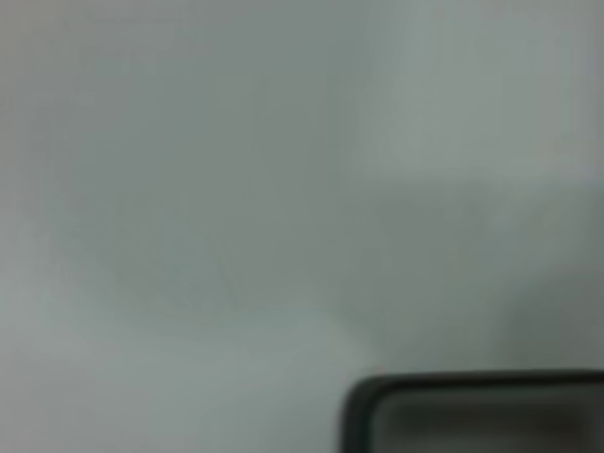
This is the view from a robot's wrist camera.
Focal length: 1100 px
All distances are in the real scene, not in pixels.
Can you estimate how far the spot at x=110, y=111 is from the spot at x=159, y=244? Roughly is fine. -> ~30 millimetres
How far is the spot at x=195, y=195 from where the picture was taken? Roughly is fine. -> ~242 millimetres
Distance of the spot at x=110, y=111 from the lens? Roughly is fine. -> ~239 millimetres
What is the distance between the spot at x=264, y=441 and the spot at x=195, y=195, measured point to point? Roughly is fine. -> ~56 millimetres
